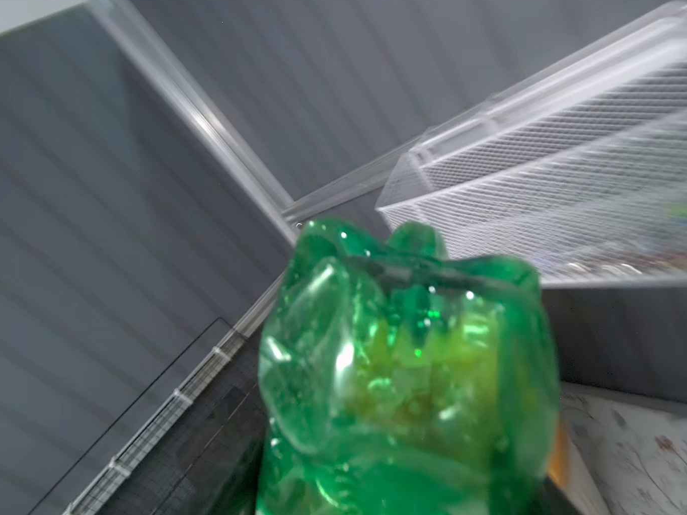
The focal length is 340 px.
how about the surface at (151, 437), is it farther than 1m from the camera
no
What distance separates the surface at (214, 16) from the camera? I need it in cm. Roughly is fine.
51cm
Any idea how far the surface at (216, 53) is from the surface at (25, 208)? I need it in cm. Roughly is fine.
36cm
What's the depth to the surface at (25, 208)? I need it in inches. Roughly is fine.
23in
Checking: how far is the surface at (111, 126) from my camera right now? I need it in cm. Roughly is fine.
64cm
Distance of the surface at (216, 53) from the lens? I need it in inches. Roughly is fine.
22in
